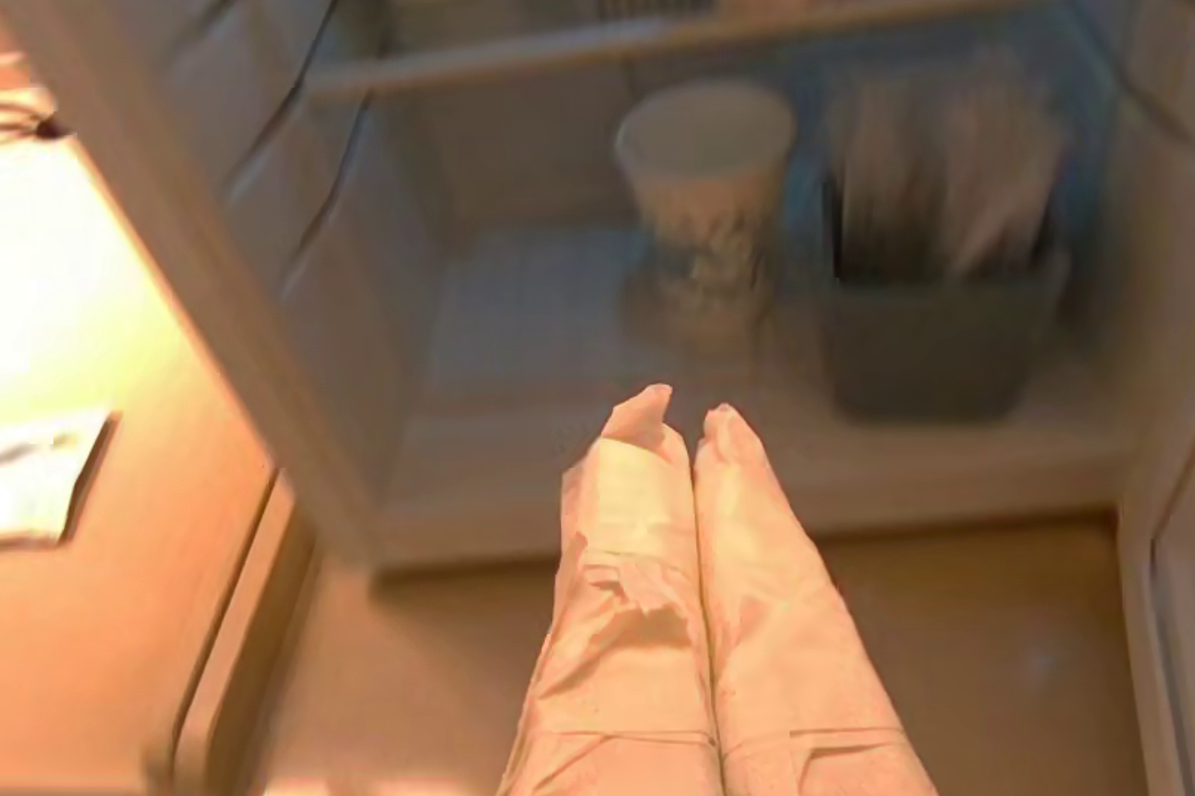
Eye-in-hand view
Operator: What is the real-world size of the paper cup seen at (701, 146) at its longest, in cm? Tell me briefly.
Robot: 9.7 cm.
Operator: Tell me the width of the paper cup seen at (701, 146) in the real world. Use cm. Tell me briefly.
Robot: roughly 6.3 cm
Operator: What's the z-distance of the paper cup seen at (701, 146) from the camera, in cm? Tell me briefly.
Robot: Approximately 40.5 cm.
